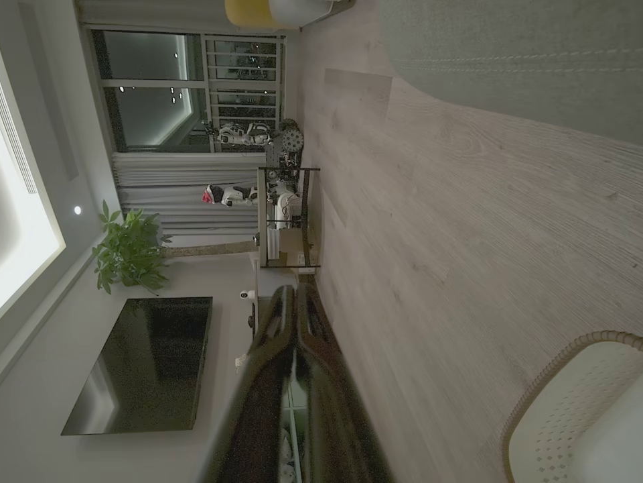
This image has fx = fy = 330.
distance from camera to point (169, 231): 394.7 centimetres
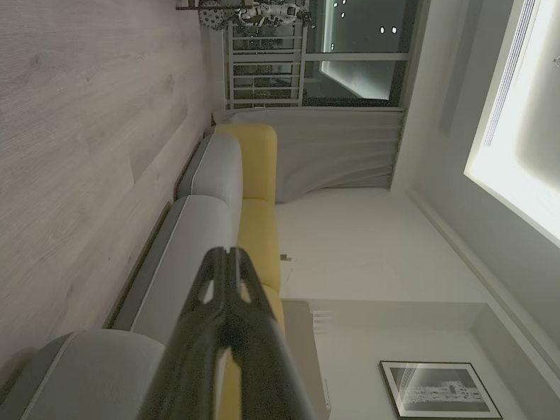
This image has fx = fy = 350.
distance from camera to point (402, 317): 274.0 centimetres
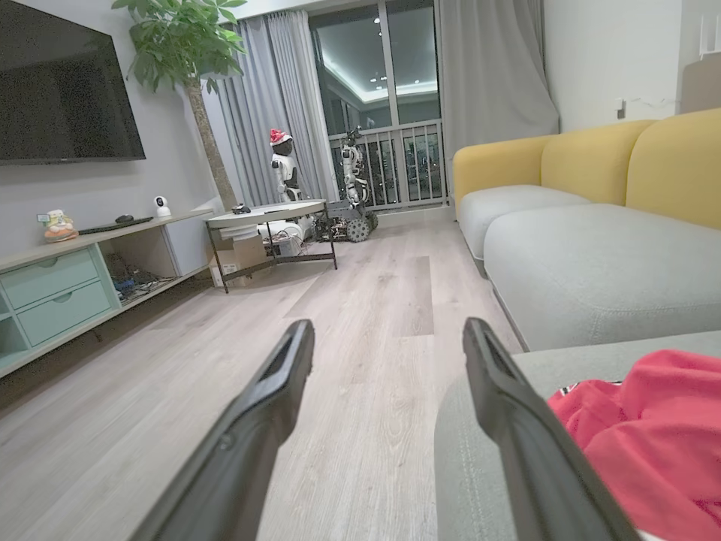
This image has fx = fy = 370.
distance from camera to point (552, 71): 314.0 centimetres
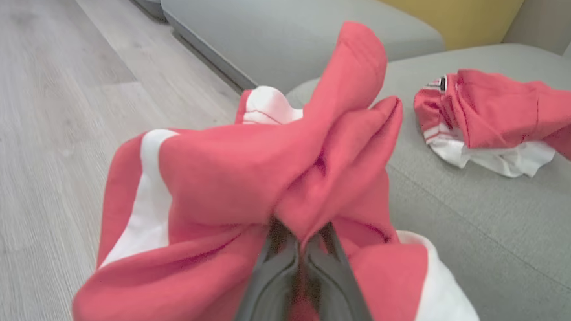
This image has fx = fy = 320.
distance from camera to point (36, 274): 57.2 centimetres
